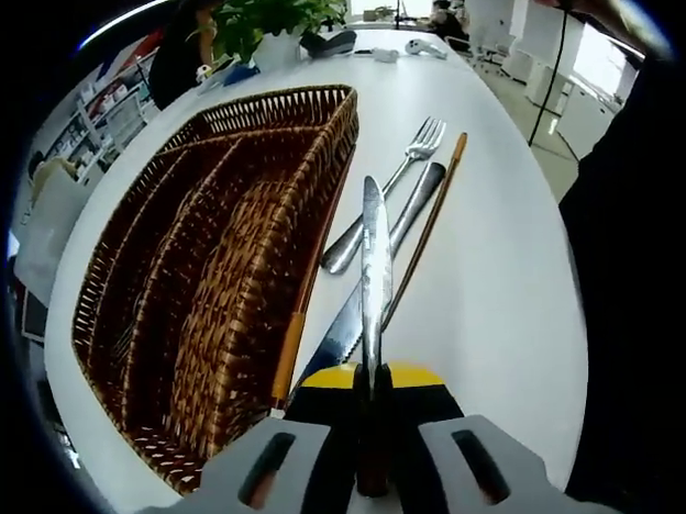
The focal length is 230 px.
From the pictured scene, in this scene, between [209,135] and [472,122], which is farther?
[209,135]

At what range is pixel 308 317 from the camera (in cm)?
13.7

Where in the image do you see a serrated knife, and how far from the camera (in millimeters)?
(332, 339), 129 millimeters

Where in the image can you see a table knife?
(369, 259)

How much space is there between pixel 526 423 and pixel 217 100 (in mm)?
733

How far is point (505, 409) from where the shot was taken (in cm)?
9.1

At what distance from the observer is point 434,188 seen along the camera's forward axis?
6.93 inches

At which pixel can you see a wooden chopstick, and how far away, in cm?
(432,218), 16.2 cm

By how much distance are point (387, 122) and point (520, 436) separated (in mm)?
319

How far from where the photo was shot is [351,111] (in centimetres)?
18.9

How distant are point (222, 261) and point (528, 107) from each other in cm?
332.2

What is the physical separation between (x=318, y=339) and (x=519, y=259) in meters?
0.154

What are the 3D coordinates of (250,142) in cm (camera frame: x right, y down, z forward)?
(-8.4, -10.2, 17.7)

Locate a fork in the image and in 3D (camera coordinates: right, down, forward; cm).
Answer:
(420, 145), at (7.6, -11.5, 20.8)

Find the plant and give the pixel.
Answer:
(280, 18)

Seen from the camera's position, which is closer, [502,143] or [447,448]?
[447,448]

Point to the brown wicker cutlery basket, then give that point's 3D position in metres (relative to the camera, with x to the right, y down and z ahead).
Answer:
[319,215], at (-0.017, -0.029, 0.161)

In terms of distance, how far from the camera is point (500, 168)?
185mm

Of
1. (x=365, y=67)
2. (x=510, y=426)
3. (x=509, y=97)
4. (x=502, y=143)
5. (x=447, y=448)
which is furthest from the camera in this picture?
(x=509, y=97)

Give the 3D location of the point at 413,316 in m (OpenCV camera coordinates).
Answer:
(0.042, 0.035, 0.129)

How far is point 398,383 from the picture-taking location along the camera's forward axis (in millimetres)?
80

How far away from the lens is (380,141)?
0.217 m

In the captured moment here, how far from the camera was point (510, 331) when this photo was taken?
0.114 metres
